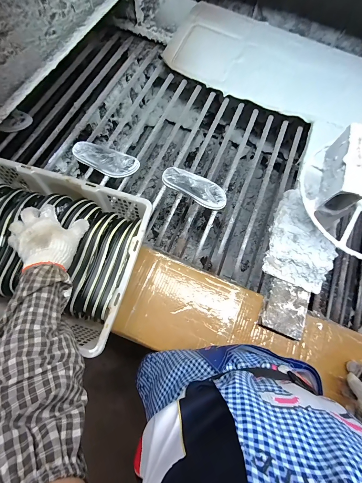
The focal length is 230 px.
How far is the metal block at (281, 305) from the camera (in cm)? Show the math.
Opposite edges: (292, 285), (276, 333)
Real size ≈ 14.1 cm
Size in pixels = √((292 - 276)² + (333 - 285)²) = 51 px
Distance from the camera = focal length · real size / size in pixels = 230 · 14.1 / 51 = 63.6 cm
